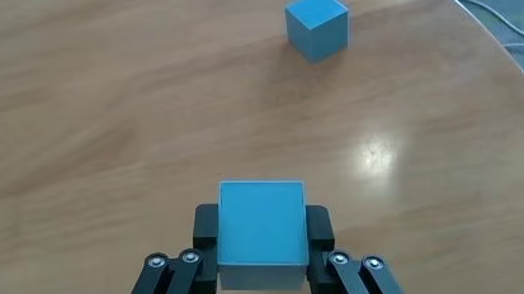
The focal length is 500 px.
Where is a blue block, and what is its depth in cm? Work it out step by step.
Location: (263, 252)
Edges: (263, 181), (263, 289)
Size in pixels = 289 - 181 = 108 px
Real size ~ 3.7 cm
Distance = focal length * real size / size in pixels = 500 * 3.7 / 108 = 17.1 cm
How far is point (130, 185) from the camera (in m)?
0.29
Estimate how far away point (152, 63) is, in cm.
35.7
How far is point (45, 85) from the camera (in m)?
0.36
